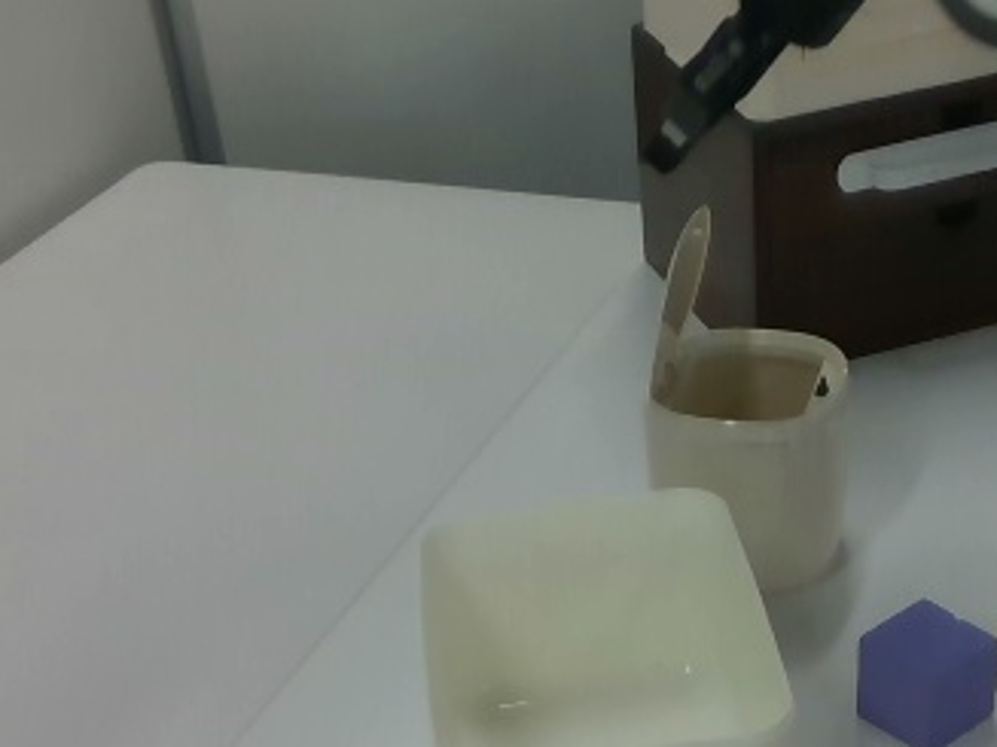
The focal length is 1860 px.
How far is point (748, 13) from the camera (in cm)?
103.6
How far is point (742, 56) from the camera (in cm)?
104.6
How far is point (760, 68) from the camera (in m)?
1.069
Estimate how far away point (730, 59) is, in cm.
105.0
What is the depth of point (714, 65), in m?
1.048
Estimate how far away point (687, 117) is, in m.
1.092
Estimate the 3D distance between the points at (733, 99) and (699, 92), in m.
0.047
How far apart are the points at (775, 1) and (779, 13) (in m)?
0.007
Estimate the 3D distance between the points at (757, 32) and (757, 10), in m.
0.012
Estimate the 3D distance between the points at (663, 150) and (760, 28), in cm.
11.7
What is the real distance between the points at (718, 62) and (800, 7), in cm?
5.5
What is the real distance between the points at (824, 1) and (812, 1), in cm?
0.7
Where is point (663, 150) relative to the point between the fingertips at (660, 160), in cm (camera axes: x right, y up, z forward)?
0.2, 0.1, -1.8
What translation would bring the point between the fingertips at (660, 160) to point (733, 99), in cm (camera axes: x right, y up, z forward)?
4.2, 2.0, -6.1
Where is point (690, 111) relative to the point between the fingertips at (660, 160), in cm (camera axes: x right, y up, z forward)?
1.6, 0.8, -7.8
